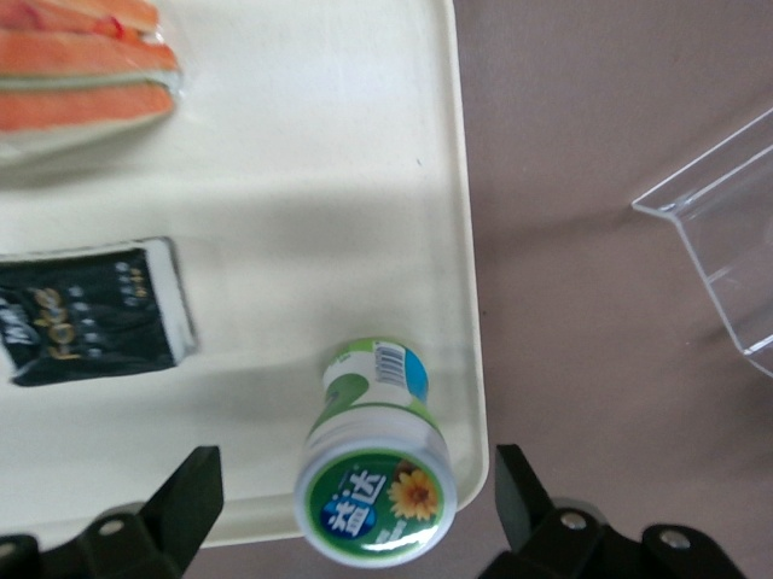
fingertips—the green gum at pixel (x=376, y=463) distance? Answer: 10 mm
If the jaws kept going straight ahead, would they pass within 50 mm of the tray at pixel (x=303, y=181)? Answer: No
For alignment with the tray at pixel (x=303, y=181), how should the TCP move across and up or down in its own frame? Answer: 29 mm to the left / 94 mm up
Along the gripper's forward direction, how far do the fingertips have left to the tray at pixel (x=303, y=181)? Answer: 59 mm
